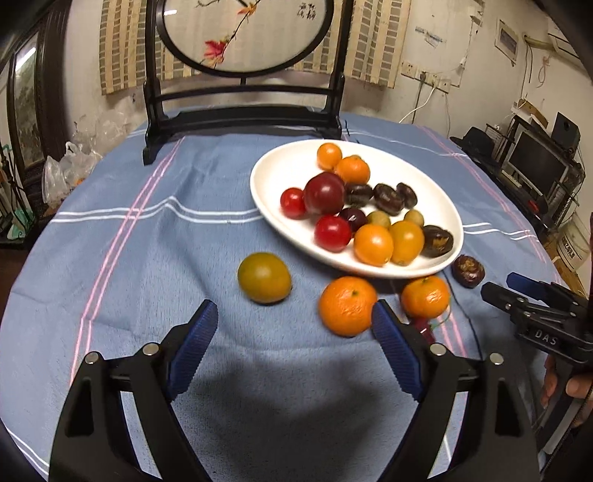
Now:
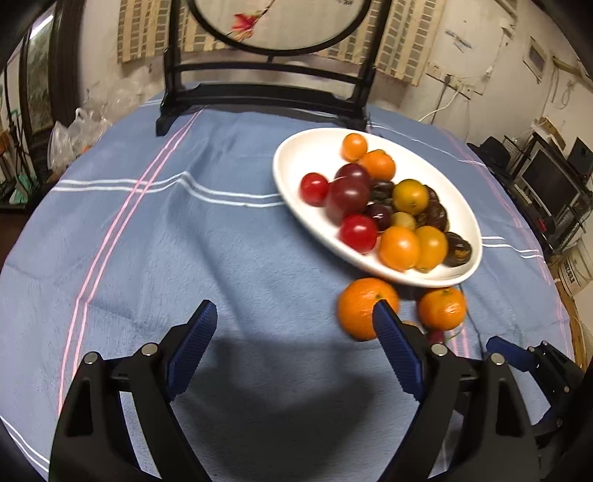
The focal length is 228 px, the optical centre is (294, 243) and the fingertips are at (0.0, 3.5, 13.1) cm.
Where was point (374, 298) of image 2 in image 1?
[351, 294]
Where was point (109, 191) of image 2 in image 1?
[105, 220]
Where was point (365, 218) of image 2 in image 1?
[337, 220]
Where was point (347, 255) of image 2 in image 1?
[324, 258]
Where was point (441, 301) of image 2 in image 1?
[422, 290]
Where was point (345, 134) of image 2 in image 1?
[319, 145]
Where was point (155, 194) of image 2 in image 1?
[147, 219]
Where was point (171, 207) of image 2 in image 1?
[161, 229]
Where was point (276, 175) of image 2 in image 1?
[253, 192]
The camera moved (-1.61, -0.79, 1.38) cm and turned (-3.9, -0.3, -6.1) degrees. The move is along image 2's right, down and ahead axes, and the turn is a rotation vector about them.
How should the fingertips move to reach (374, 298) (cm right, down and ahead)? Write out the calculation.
In image 1: (351, 294)
Lens distortion: too large to triangulate
Estimated depth ~ 13.7 cm
Right of the camera ~ 5.2 cm
Down from the camera ~ 3.5 cm
Offset = (right, down, depth) - fingertips = (5.2, 3.5, 13.7) - (0.0, 3.5, 13.1) = (5.2, 0.0, 0.6) cm
Is that point where the fingertips would close? no
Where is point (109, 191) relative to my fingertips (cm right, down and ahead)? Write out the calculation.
In image 1: (105, 220)
Lens distortion: too large to triangulate
Estimated depth ~ 19.0 cm
Right of the camera ~ -20.8 cm
Down from the camera ~ -5.9 cm
Offset = (right, down, depth) - fingertips = (-20.8, -5.9, 19.0) - (0.0, 3.5, 13.1) = (-20.8, -9.4, 5.9) cm
Is that point where the fingertips would close? no
